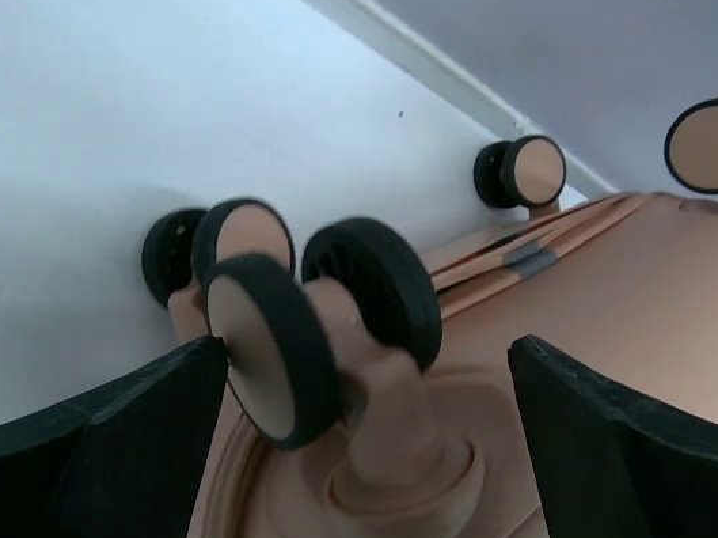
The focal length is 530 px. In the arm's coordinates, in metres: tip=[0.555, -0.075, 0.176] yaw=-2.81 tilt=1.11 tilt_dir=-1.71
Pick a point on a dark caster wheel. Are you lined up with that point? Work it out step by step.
Dark caster wheel: at (277, 345)
Going straight down, the gripper lands at: (369, 334)
Gap right in the image ≈ -0.028 m
Gap up in the image ≈ -0.001 m
Image right, in the arm's axes = (cos(yaw), sin(yaw)) = (cos(-2.81), sin(-2.81)) = (-0.946, -0.326)
Image up, in the arm's axes = (-sin(yaw), cos(yaw)) = (0.326, -0.946)
Move = gap right * image right + gap up * image up = -0.028 * (-0.946, -0.326) + (-0.001) * (0.326, -0.946) = (0.026, 0.010) m
New position = tip + move = (0.555, -0.075) + (0.026, 0.010) = (0.581, -0.065) m
Length of the move = sqrt(0.026^2 + 0.010^2) = 0.028 m
Lined up (within 0.02 m)? 0.028 >= 0.02, so no
